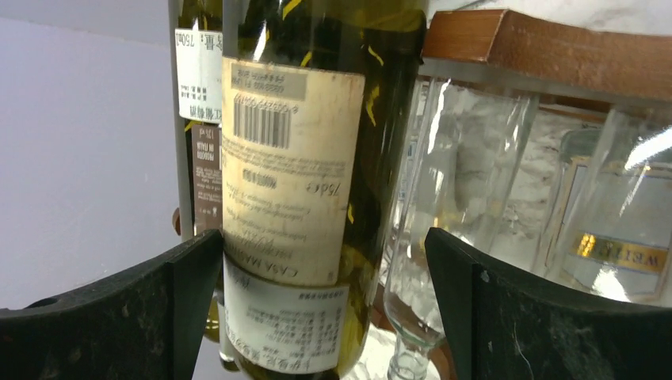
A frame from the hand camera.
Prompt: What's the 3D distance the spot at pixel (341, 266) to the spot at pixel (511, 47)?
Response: roughly 9.1cm

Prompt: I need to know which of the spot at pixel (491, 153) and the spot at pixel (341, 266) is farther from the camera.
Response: The spot at pixel (491, 153) is further away.

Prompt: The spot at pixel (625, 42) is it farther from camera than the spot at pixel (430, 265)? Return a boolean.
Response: false

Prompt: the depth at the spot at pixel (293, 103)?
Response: It's 10.3cm away.

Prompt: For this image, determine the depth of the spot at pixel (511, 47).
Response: About 9.9cm from the camera.

